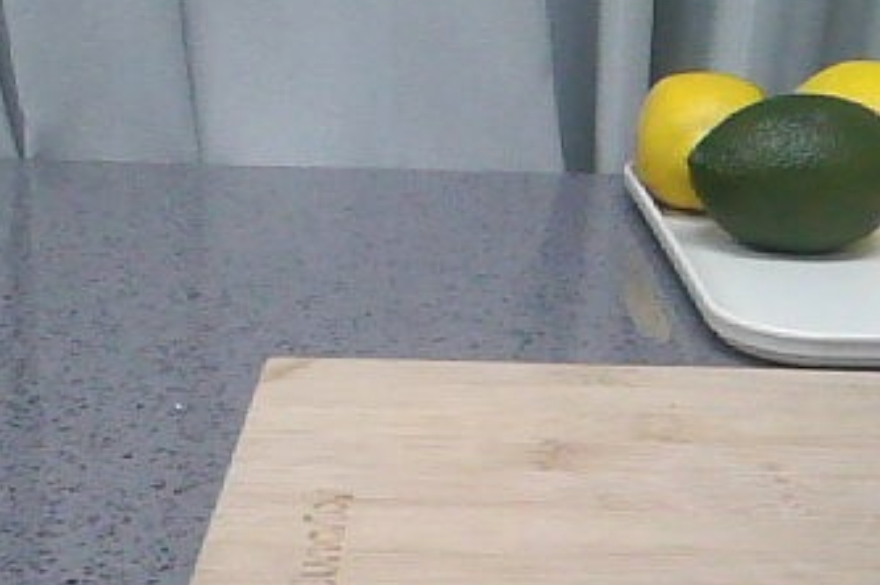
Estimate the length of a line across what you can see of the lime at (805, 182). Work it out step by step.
Real size ≈ 6.6 cm
Endpoints: (765, 101), (837, 245)
Apparent size = sqrt((837 - 765)^2 + (245 - 101)^2) = 161 px
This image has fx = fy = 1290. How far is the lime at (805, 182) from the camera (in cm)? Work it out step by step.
Distance from the camera = focal length * real size / apparent size = 1290 * 6.6 / 161 = 52.9 cm
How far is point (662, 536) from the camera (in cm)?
29.6
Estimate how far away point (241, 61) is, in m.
0.66
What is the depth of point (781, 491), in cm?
31.8
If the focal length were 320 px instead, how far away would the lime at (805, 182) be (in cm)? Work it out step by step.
Distance from the camera = focal length * real size / apparent size = 320 * 6.6 / 161 = 13.1 cm
